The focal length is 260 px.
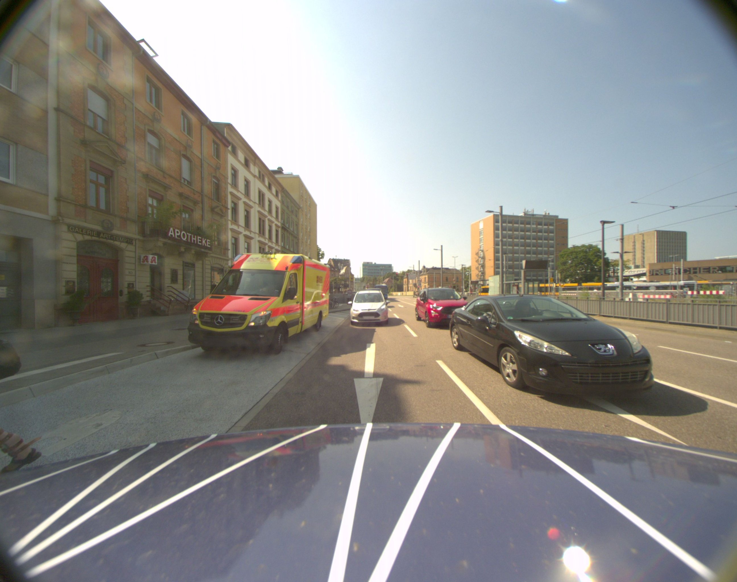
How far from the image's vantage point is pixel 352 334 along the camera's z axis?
10.0 meters

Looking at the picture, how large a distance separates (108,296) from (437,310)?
16833 millimetres

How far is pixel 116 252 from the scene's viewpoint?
1362cm

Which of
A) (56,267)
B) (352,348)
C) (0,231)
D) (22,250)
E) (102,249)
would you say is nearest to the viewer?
(352,348)

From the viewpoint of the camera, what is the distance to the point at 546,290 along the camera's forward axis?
216ft

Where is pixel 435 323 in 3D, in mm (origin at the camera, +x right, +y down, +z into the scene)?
(2466, 1105, 9739)

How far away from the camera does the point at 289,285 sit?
7.52 metres

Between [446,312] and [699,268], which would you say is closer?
[446,312]

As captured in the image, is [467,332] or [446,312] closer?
[467,332]

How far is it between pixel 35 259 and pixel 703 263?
309 feet

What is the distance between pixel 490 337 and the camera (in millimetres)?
4553

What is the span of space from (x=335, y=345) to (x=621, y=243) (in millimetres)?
27652

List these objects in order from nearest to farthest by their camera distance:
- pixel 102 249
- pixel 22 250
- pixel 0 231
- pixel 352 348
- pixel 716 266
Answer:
pixel 352 348 < pixel 0 231 < pixel 22 250 < pixel 102 249 < pixel 716 266

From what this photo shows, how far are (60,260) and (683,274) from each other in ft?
305

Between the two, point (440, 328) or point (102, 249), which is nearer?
point (440, 328)

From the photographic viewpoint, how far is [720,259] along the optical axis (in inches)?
2078

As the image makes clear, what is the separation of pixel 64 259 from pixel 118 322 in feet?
13.0

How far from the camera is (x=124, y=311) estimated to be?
1375 cm

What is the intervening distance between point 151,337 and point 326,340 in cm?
634

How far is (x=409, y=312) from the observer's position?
19.3 metres

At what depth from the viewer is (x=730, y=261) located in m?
51.9

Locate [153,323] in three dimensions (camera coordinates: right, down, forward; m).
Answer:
(-10.75, 1.49, 12.87)

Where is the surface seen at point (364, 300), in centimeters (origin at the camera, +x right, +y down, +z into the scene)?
(-27, 36, 1349)
